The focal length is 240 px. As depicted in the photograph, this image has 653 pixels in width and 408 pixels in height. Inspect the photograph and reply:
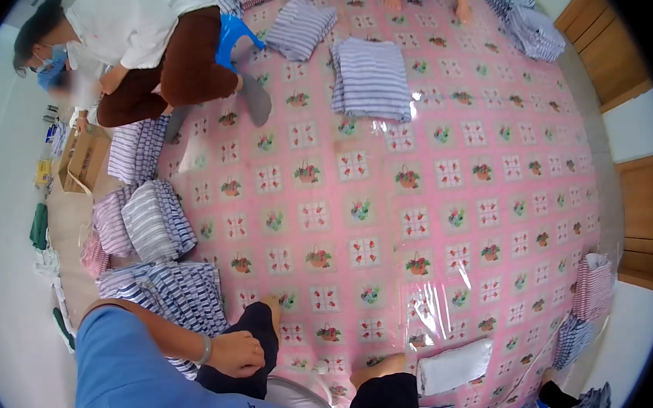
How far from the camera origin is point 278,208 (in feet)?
2.665

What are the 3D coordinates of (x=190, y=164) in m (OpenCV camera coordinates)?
(-0.562, -0.172, 0.868)

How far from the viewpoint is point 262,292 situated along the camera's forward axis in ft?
2.644

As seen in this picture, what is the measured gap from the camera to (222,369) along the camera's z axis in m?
0.335

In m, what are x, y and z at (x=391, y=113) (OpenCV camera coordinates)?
(0.223, -0.308, 0.746)

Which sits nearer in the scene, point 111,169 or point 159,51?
point 159,51

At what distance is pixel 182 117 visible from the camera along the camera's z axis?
0.890 meters

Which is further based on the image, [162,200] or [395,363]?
[162,200]

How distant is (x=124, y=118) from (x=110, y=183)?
2.614ft

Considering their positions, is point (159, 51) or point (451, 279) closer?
point (159, 51)

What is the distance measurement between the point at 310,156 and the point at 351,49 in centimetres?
42.6

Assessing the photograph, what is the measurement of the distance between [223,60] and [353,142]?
562 millimetres

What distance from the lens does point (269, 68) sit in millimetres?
854

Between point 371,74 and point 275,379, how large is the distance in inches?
41.59

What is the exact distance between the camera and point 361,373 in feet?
2.346

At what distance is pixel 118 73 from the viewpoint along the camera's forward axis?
0.438 meters

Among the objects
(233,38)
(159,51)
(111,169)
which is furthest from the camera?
(111,169)

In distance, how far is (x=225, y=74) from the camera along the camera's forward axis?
0.571m

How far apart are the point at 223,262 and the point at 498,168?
43.26 inches

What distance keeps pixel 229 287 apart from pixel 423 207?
2.498ft

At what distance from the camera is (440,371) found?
2.155 feet

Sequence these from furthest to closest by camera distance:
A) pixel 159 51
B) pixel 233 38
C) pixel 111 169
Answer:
pixel 111 169 → pixel 233 38 → pixel 159 51

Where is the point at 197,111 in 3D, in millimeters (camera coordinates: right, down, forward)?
(-561, -413, 879)
